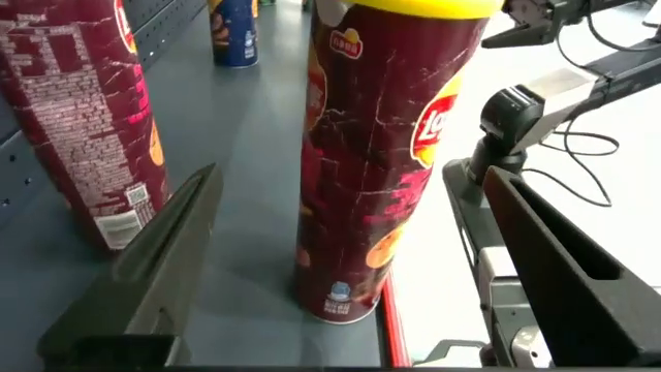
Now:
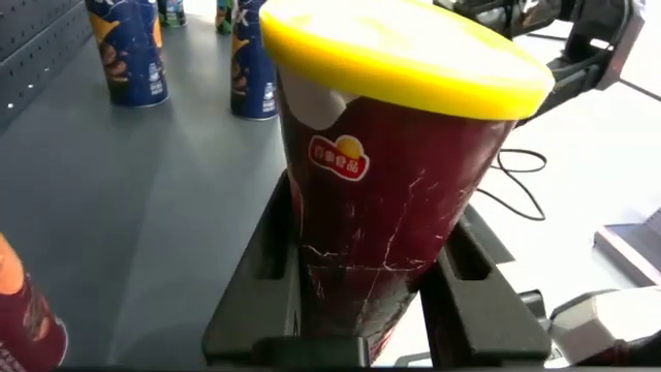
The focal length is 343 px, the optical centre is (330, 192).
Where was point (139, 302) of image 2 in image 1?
[227, 204]
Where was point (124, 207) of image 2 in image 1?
[220, 140]
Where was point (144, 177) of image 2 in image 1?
[235, 120]
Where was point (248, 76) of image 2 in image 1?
hidden
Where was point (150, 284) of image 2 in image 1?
[235, 194]
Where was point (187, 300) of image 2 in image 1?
[261, 208]
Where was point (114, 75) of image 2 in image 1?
[218, 40]
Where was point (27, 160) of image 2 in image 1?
[154, 102]
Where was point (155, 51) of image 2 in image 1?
[251, 20]
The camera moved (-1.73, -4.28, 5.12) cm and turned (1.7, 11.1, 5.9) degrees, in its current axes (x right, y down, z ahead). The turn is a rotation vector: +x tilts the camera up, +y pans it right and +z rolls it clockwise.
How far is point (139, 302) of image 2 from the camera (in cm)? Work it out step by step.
Match in image 1: (227, 204)
Lens distortion: small
Corrected for the turn = (227, 204) rotated by (-1.7, -11.1, -5.9) degrees = (151, 231)
Disparity in y = 231 - 302 = -71 px
Pixels from centre = 231 - 192 = 39 px
Depth = (focal length * move down - pixels from centre * move ahead) / disparity = (343 * (-4.28) - 39 * 5.12) / (-71) = (-1468.04 - 199.68) / (-71) = -1667.72 / (-71) = 23.5 cm
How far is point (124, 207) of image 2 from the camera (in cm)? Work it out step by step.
Match in image 1: (220, 140)
Lens distortion: small
Corrected for the turn = (220, 140) rotated by (-1.7, -11.1, -5.9) degrees = (137, 162)
Disparity in y = 162 - 207 = -45 px
Pixels from centre = 162 - 192 = -30 px
Depth = (focal length * move down - pixels from centre * move ahead) / disparity = (343 * (-4.28) - (-30) * 5.12) / (-45) = (-1468.04 - (-153.6)) / (-45) = -1314.44 / (-45) = 29.2 cm
